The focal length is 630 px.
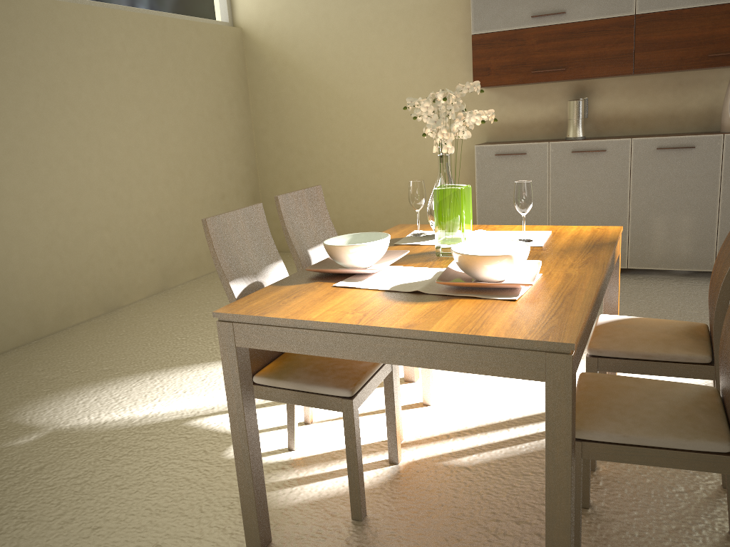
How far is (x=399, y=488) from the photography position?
227cm

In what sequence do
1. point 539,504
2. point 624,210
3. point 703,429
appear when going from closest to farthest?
point 703,429 → point 539,504 → point 624,210

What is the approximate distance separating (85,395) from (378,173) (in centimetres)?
339

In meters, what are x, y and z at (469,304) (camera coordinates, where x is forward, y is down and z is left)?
(1.72, 0.08, -0.28)

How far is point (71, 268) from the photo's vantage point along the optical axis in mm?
4457

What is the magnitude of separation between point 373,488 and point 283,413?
0.77m

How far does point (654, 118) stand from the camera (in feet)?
15.6

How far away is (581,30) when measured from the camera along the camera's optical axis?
451 centimetres

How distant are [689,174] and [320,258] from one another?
121 inches

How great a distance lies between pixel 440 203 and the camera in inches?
88.2

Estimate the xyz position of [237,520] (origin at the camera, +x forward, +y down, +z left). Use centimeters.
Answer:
(216, 84, 43)

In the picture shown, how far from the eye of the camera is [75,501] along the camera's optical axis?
7.67ft

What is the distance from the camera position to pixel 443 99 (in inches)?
80.8

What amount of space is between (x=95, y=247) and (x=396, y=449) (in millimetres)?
3177

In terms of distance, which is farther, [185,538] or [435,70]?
[435,70]

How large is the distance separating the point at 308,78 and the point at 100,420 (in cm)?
392

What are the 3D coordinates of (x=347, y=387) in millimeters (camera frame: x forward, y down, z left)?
(2012, 364, 56)

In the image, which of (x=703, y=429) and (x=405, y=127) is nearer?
(x=703, y=429)

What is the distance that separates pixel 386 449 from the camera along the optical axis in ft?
8.36

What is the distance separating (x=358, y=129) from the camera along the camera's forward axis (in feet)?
19.1

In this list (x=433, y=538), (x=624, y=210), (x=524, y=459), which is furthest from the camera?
(x=624, y=210)

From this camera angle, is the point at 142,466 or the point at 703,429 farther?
the point at 142,466

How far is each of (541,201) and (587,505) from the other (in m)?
3.21
